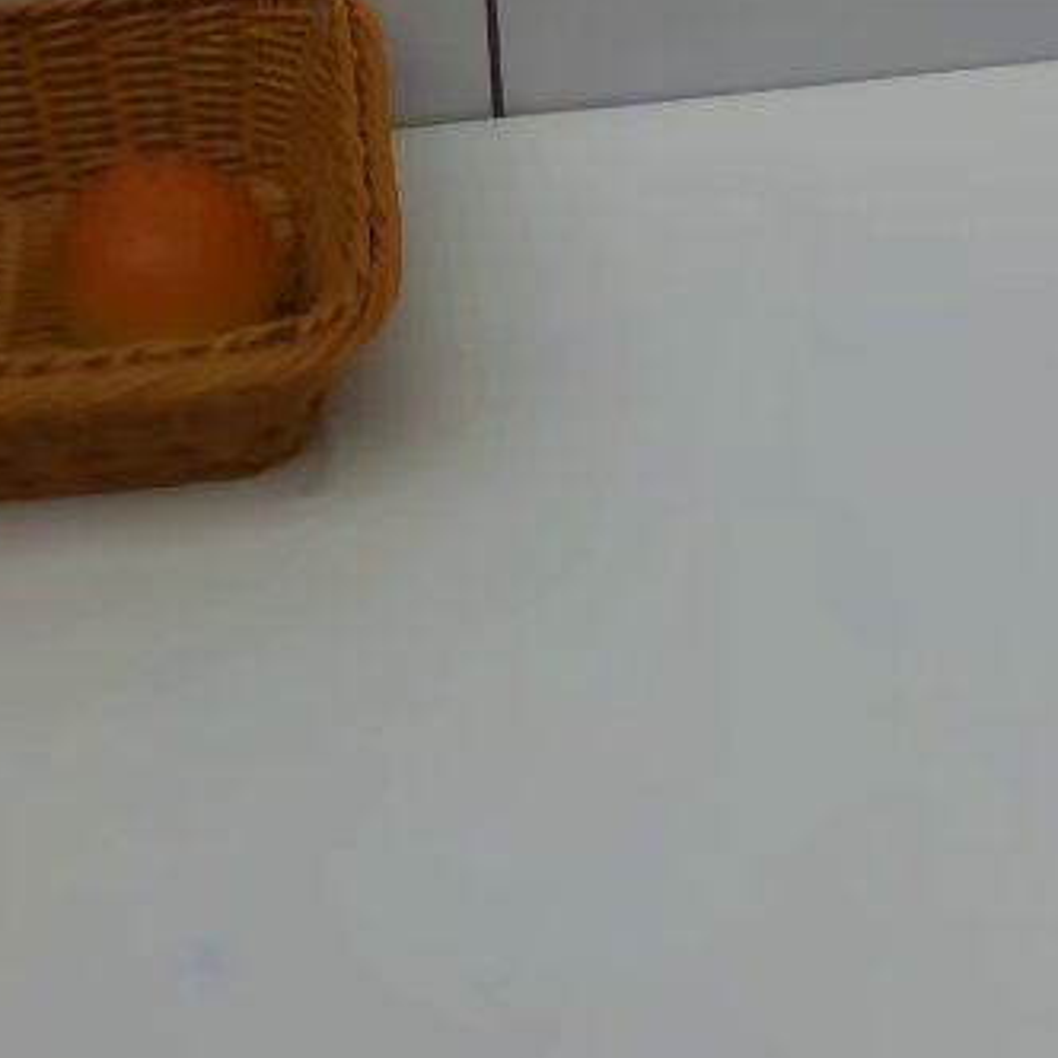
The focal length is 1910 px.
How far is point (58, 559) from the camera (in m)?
0.539
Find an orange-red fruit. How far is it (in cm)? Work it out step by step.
Location: (173, 256)
Edge pixels: (62, 255), (271, 237)
Apparent size = √((271 − 62)² + (255 − 237)²) = 210 px
Real size ≈ 6.0 cm
Distance from the camera = focal length × real size / apparent size = 1910 × 6.0 / 210 = 54.6 cm
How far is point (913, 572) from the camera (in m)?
0.511
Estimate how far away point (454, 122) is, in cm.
68.1
